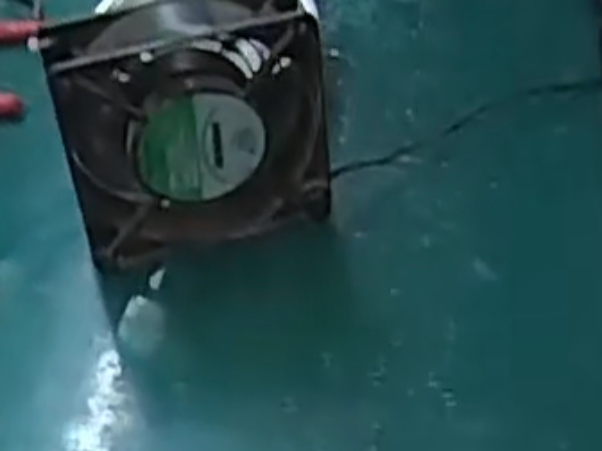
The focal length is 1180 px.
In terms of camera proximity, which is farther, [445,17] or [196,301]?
[445,17]

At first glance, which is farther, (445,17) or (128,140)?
(445,17)

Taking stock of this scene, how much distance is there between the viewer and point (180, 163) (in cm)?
54.4

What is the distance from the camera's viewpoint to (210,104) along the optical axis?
0.526m

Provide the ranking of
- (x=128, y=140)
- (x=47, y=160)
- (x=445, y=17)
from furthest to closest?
(x=445, y=17) → (x=47, y=160) → (x=128, y=140)

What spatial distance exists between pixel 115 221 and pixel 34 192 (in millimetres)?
54

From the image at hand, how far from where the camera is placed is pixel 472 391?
0.505m

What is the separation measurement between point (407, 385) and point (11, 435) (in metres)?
0.170

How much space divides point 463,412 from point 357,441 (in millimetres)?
46

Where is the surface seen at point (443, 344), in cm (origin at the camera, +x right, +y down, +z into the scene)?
(6.4, 5.3, 52.6)

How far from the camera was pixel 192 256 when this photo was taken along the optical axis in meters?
0.580

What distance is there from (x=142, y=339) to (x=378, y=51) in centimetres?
24.6

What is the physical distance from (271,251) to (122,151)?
0.086 m

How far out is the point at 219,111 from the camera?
0.530 m

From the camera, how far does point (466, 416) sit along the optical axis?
493mm

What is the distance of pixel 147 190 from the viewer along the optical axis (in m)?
0.561

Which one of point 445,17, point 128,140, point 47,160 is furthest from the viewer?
point 445,17

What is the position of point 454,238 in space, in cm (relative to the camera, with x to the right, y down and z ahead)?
(7.5, 0.7, 57.7)

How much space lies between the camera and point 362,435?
491 millimetres

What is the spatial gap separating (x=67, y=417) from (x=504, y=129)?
0.270 metres

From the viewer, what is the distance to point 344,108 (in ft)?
2.135

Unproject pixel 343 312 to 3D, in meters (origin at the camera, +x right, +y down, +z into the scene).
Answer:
(0.020, 0.040, 0.543)
